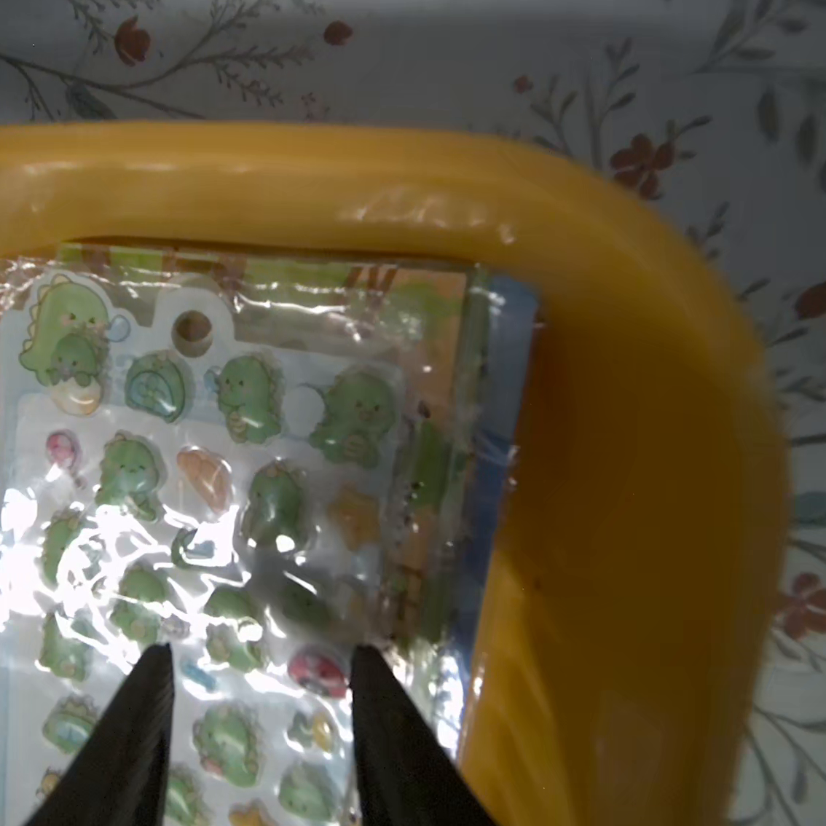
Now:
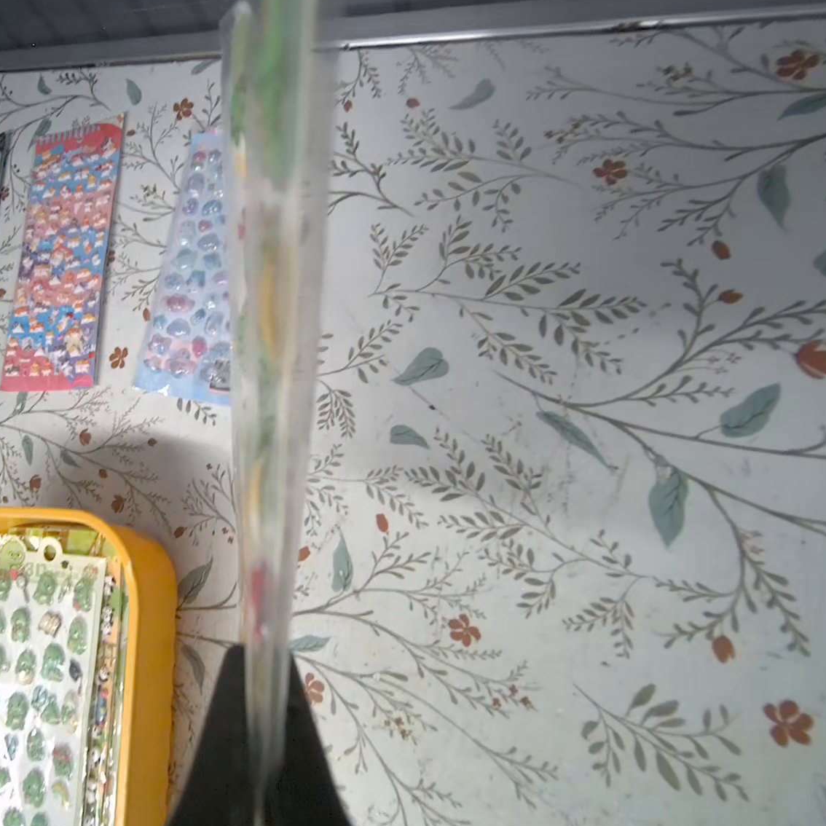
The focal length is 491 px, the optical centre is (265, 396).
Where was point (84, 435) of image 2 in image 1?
[130, 38]
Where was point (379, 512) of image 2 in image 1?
out of view
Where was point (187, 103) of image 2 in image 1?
out of view
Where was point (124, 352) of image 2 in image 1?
out of view
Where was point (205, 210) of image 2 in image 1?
out of view
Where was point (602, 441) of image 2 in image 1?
out of view
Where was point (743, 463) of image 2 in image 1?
out of view
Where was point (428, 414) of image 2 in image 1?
out of view
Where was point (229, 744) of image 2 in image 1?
on the gripper
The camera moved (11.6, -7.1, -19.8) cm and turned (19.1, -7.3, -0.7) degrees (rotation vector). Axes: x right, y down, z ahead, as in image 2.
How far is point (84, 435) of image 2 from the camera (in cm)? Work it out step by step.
Match in image 1: (130, 38)
Lens distortion: small, but non-square pixels can throw off triangulation
Depth by eye ≈ 36.5 cm
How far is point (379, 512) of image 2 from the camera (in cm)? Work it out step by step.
Match in image 1: out of view, so can't triangulate
Depth by eye ≈ 28.1 cm
